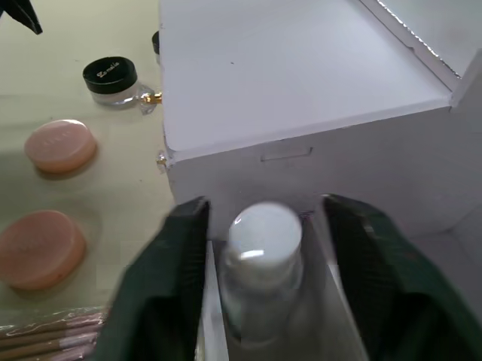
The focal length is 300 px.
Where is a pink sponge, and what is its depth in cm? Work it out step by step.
Position in the image: (42, 247)
Opposite edges: (42, 210), (42, 288)
Span in pixels = 288 - 210 = 78 px
Physical span: about 5.4 cm
Distance = focal length * physical span / span in pixels = 300 * 5.4 / 78 = 20.8 cm
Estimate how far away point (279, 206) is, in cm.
9.3
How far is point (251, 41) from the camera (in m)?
0.15
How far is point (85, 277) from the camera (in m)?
0.19
